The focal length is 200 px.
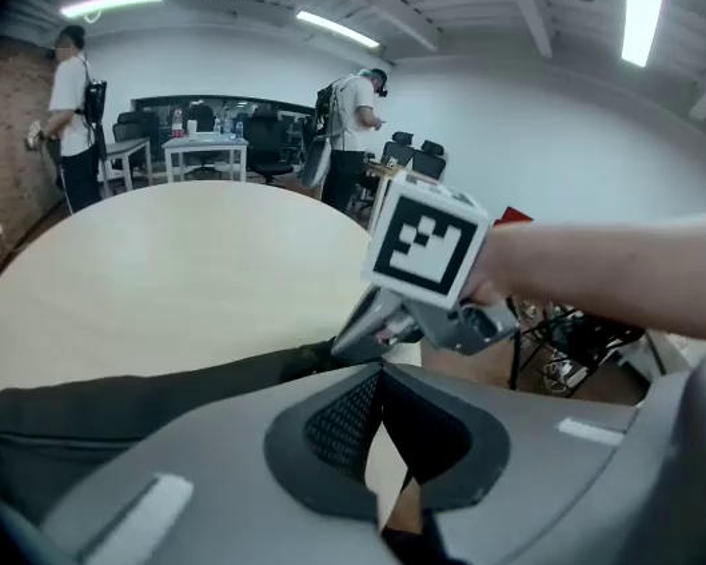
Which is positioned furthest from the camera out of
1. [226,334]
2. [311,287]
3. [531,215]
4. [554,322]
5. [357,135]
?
[531,215]

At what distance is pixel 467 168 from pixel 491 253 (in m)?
3.006

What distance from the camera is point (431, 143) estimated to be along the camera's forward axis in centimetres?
232.5

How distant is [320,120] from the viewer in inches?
54.02

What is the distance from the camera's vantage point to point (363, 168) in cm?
161.4

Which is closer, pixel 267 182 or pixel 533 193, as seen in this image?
pixel 533 193

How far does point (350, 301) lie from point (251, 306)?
15.3 centimetres

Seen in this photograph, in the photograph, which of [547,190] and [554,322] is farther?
[547,190]

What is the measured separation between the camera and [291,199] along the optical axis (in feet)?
1.945

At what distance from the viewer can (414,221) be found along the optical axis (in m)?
0.113

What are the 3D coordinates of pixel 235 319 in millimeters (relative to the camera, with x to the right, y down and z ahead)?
(-164, 53, 267)

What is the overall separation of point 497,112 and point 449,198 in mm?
3092

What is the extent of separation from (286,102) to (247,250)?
14.031ft

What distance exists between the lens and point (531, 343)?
1.383m

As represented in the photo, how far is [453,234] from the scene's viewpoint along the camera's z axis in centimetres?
11.0

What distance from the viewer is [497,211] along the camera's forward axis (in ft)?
6.932

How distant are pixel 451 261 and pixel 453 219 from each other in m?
0.026

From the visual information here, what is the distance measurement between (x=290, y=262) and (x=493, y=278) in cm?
34.0

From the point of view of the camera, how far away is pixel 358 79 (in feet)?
3.563

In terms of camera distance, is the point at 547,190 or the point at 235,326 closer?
the point at 235,326

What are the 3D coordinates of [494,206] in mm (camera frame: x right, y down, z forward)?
(1833, -989, 2123)

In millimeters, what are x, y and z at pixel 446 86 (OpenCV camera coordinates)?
(1277, -2890, 1964)

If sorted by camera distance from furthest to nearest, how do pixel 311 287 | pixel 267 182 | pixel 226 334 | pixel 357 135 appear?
1. pixel 267 182
2. pixel 357 135
3. pixel 311 287
4. pixel 226 334
